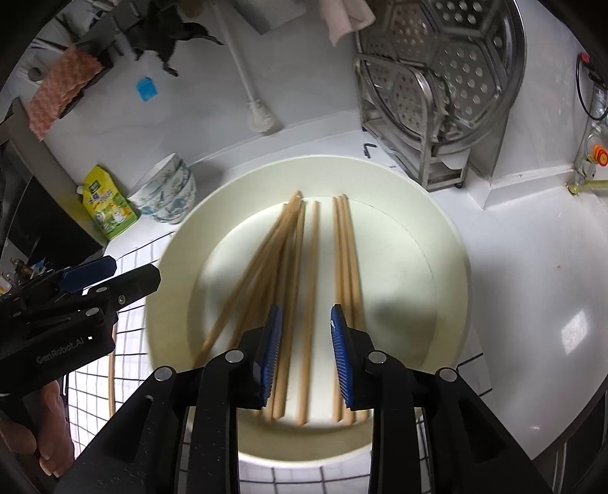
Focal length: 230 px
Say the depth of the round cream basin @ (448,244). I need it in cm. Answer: 16.7
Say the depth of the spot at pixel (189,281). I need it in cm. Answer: 25.7
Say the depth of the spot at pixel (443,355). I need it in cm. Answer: 13.3
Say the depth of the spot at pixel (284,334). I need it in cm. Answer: 20.5
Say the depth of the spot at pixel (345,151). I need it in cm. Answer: 38.3
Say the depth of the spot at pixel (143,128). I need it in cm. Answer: 32.4
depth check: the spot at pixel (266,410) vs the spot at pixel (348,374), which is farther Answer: spot at pixel (266,410)
